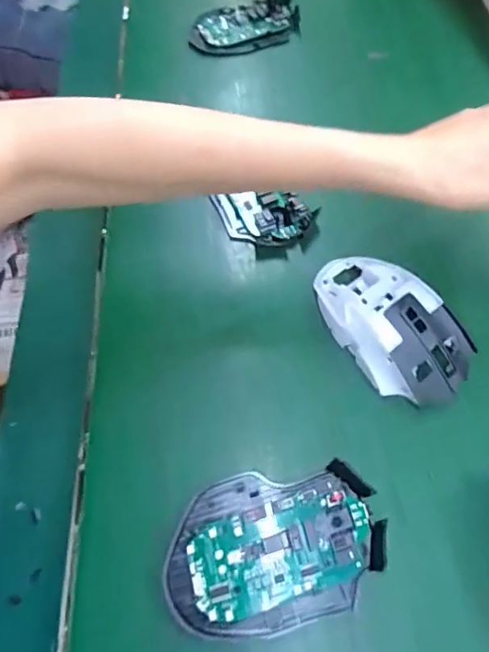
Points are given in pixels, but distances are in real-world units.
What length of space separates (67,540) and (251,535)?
0.102 meters

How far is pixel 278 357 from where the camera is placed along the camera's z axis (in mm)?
433

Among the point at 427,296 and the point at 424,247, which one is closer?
the point at 427,296

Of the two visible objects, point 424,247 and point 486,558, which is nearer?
point 486,558

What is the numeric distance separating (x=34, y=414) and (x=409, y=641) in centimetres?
24.5

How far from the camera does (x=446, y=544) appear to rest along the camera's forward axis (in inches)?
12.94

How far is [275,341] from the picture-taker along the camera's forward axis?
438 millimetres

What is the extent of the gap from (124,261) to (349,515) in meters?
0.249

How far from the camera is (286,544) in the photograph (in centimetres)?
31.5

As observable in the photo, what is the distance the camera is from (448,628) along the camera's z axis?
1.023 feet

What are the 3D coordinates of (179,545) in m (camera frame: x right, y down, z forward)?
(-0.034, 0.112, 0.320)

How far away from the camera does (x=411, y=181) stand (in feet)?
0.893

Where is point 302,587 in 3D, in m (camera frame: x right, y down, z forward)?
(0.031, 0.129, 0.309)

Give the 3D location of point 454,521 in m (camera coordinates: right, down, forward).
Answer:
(0.123, 0.107, 0.331)

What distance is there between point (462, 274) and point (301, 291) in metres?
0.143

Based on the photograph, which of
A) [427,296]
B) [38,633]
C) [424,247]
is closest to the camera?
[38,633]

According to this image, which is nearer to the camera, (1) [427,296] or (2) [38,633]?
(2) [38,633]

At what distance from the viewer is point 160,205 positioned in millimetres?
433

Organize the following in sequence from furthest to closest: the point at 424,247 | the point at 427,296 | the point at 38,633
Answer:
the point at 424,247, the point at 427,296, the point at 38,633

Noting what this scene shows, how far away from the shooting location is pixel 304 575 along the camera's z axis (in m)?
0.310

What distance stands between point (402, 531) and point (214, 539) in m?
0.111

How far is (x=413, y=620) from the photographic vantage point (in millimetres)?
317

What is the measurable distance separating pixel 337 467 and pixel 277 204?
0.190 m
